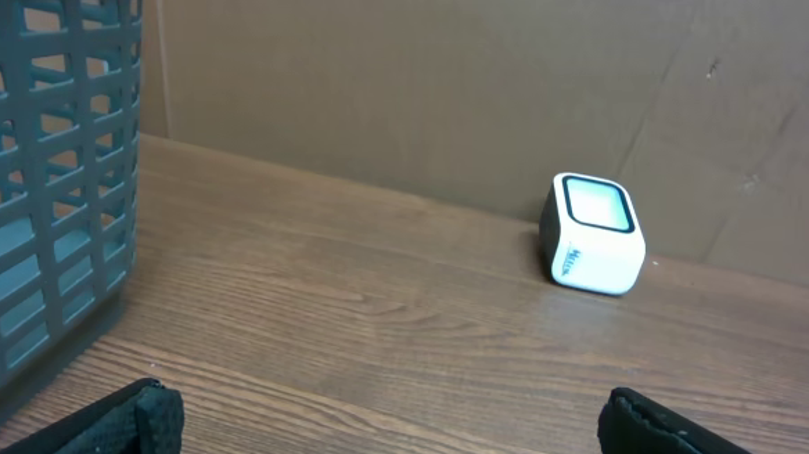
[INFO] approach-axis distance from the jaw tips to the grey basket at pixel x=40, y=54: 13.3 cm.
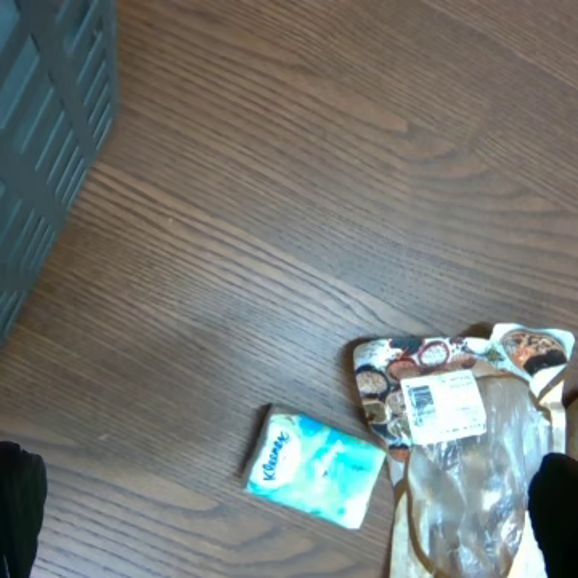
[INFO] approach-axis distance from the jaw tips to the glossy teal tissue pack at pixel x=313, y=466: 16.1 cm.
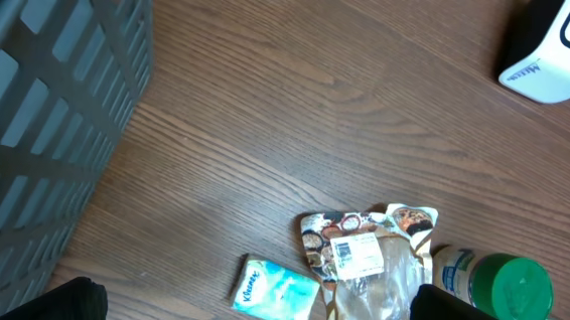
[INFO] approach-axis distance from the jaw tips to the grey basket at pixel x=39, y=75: 5.8 cm.
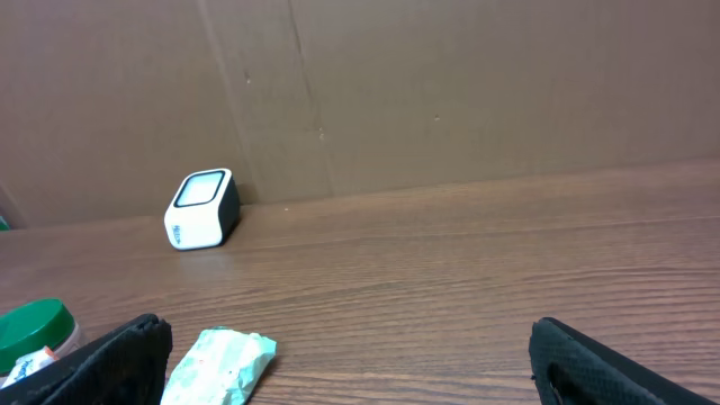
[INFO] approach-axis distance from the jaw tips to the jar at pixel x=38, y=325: 16.1 cm.
